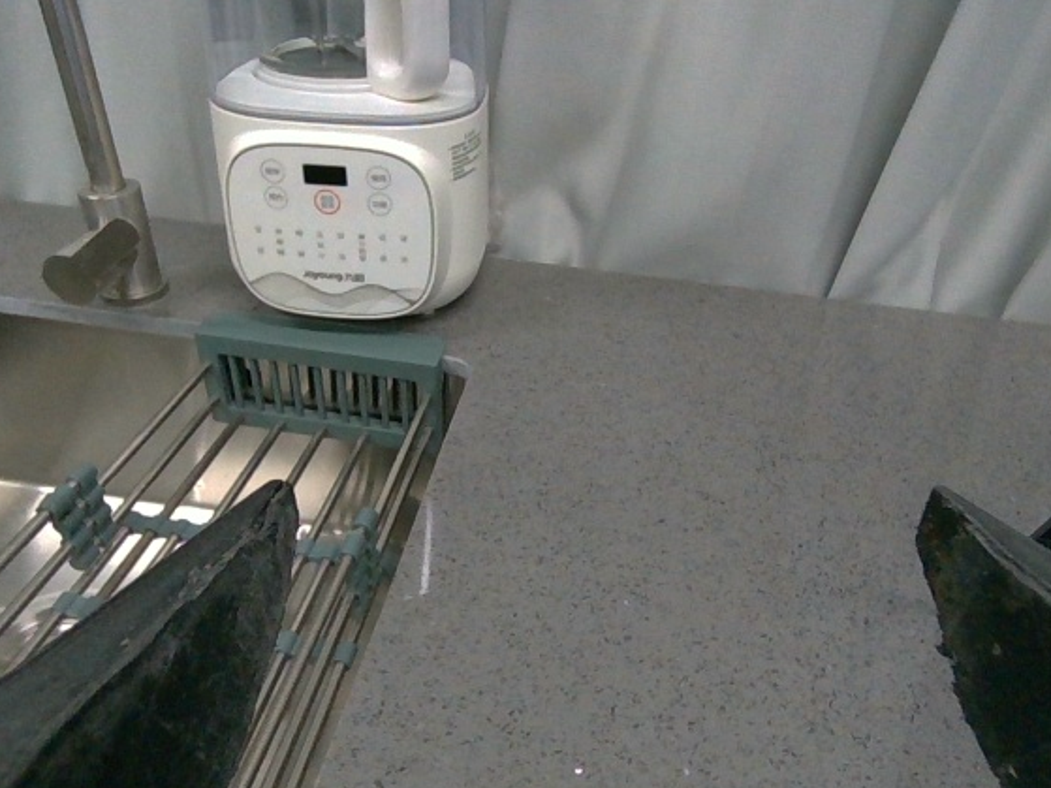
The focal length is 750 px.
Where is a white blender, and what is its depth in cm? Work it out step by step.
Location: (350, 132)
Endpoints: (213, 116), (485, 108)
Size in the image = √((485 − 213)² + (116 − 108)²) = 272 px
Physical size ≈ 19.0 cm
Depth = focal length × physical size / size in the image = 750 × 19.0 / 272 = 52.4 cm
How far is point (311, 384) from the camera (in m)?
0.595
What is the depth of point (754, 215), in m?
0.659
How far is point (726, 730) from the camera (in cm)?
33.7
